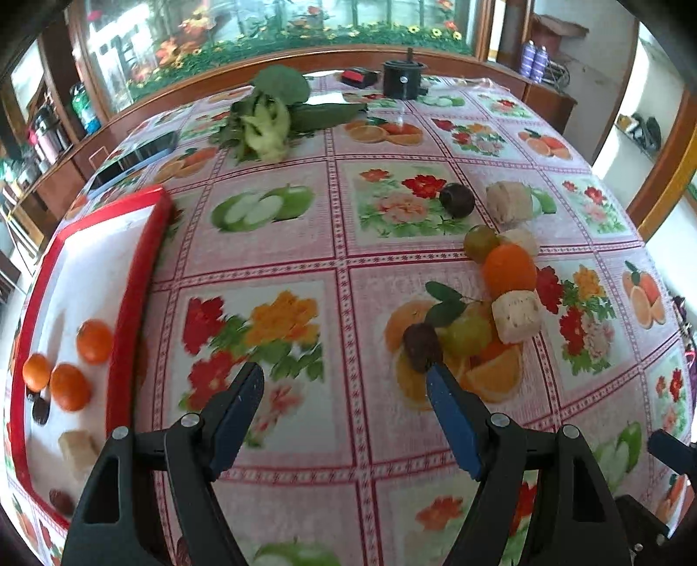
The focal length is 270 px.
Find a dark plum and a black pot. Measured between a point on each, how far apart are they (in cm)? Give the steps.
Dark plum: at (421, 345), depth ≈ 12.8 cm
Black pot: at (402, 78), depth ≈ 29.3 cm
Difference in the image plane ≈ 34.5 cm
Depth difference = 29.3 − 12.8 = 16.5 cm
Total distance = √(difference in the image plane² + depth difference²) = √(34.5² + 16.5²) = 38.2 cm
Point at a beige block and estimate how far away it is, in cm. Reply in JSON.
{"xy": [509, 202], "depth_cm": 16.0}
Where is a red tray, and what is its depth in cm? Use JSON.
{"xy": [134, 283], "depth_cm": 14.0}
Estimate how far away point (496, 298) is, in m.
0.149
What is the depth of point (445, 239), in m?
0.179
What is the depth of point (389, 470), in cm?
11.0
